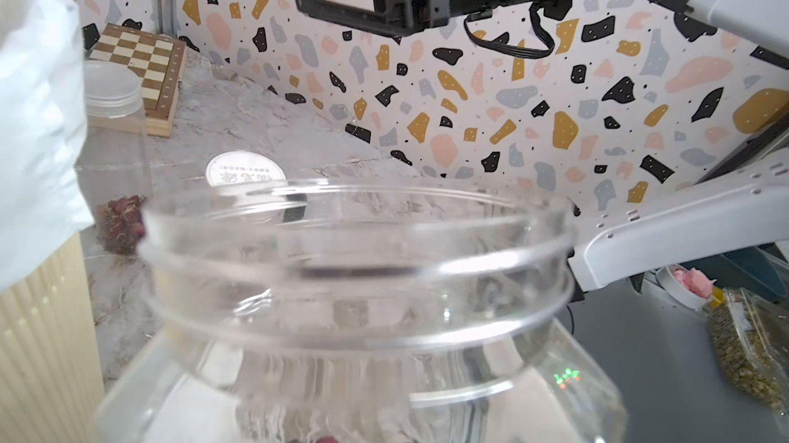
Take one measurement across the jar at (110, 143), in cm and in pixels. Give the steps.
Actual span ≈ 17.4 cm
Edges: (104, 61), (120, 254)
Apparent span = √((120 − 104)² + (254 − 61)²) = 194 px
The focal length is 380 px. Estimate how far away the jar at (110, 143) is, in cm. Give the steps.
Distance = focal length × actual span ÷ apparent span = 380 × 17.4 ÷ 194 = 34.1 cm
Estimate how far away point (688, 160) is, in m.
0.603
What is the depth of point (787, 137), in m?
0.525
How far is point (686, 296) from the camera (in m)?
0.690
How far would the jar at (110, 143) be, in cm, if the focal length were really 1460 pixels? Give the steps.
Distance = focal length × actual span ÷ apparent span = 1460 × 17.4 ÷ 194 = 130.9 cm
